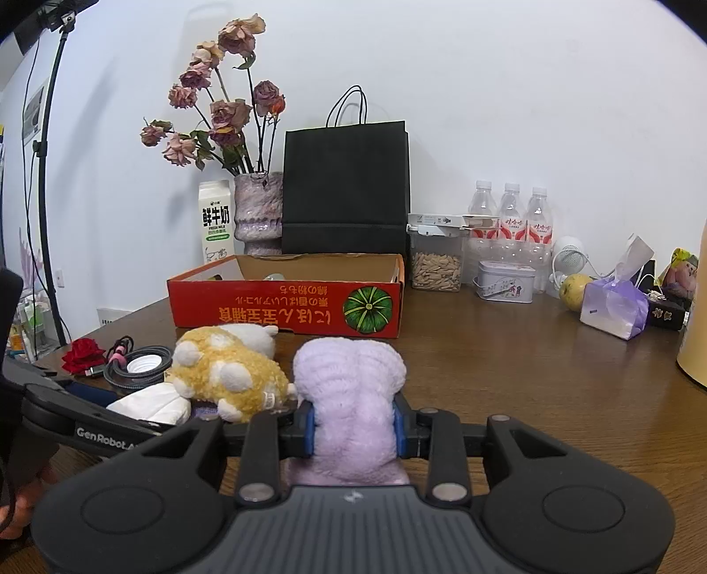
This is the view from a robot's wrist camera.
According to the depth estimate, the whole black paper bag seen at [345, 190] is 59.2 cm from the camera.
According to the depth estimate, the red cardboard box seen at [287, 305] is 39.9 cm from the camera.
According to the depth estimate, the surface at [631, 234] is 54.7 cm from the camera.
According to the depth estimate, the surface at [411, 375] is 31.5 cm from the camera.
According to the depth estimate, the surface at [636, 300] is 37.7 cm from the camera.
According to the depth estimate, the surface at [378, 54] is 56.6 cm from the camera.
